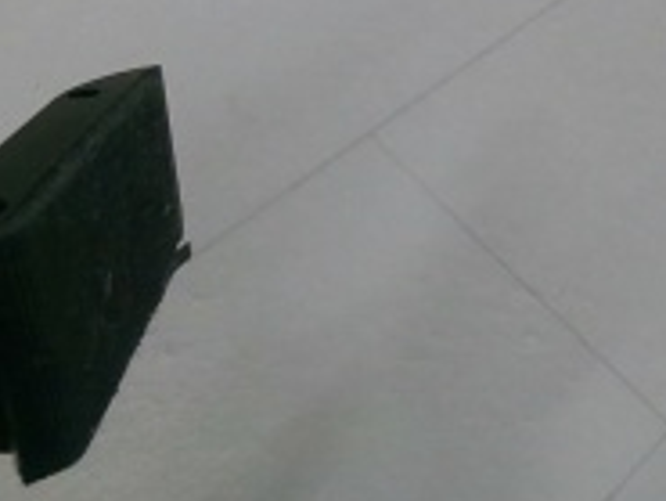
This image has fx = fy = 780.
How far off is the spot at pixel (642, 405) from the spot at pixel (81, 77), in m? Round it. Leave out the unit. 0.15
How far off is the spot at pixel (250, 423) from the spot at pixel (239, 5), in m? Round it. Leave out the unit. 0.11
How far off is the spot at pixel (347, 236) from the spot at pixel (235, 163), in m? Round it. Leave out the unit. 0.03
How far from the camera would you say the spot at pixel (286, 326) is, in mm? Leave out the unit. 162
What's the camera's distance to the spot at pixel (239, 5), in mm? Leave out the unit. 203
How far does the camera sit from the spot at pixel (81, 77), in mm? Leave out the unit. 193
